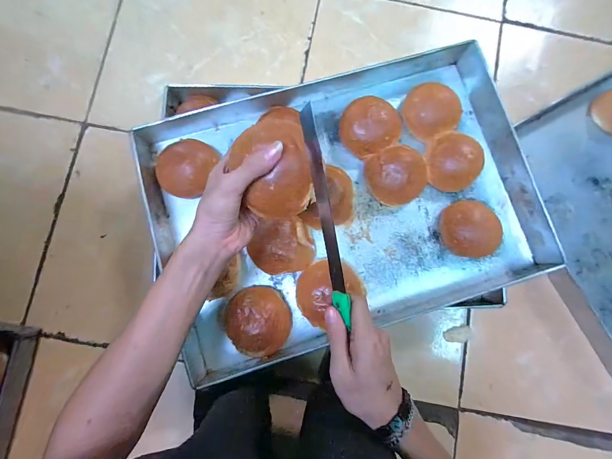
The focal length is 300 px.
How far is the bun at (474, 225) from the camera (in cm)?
50.8
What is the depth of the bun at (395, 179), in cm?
52.5
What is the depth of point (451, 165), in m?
0.504
